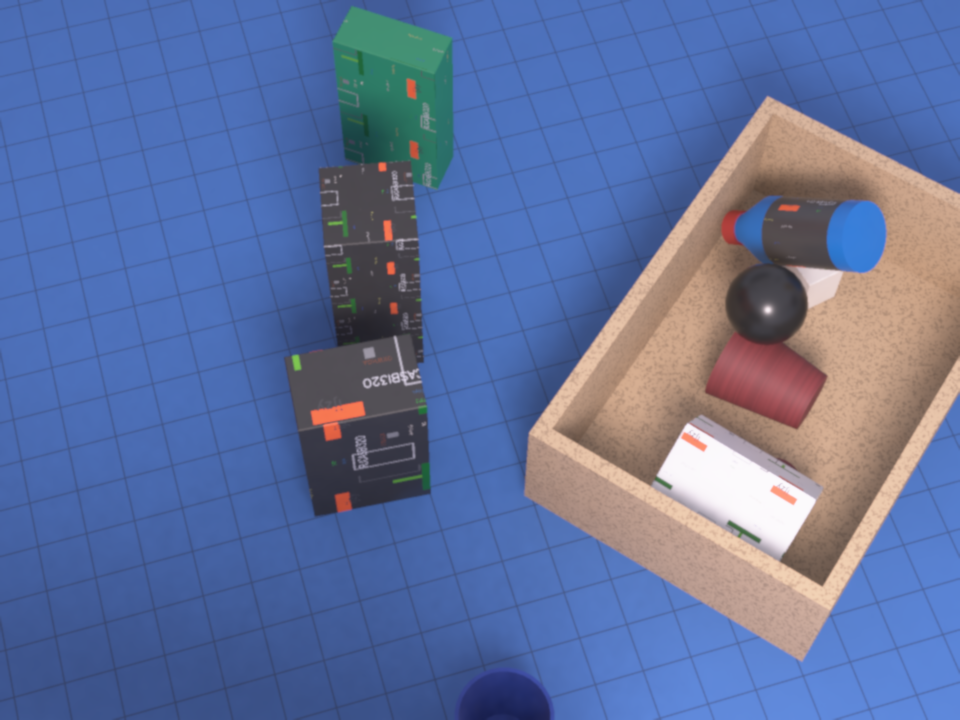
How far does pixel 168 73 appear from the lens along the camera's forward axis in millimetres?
1645

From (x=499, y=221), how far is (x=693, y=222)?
211 mm

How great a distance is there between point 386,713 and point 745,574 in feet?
0.980

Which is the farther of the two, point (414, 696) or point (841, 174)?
point (841, 174)

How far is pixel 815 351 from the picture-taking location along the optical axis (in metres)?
1.508

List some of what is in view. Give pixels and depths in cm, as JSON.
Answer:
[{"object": "cup", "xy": [766, 380], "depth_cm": 142.4}, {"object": "bottle", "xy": [810, 232], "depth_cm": 141.5}]

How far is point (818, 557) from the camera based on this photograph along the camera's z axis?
1.420 meters

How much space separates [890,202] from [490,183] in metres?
0.356

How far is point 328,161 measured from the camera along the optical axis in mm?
1600

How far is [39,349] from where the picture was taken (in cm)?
150.7

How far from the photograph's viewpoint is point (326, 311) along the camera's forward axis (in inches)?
60.10

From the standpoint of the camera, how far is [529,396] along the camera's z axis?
58.64 inches

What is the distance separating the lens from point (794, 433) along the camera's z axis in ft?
4.829

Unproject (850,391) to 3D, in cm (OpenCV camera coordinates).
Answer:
(31.6, 2.7, 149.1)

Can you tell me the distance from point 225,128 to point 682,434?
0.544m

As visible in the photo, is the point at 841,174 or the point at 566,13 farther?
the point at 566,13

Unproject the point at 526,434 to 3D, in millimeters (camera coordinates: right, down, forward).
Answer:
(39, 63, 1473)

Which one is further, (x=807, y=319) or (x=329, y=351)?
(x=807, y=319)
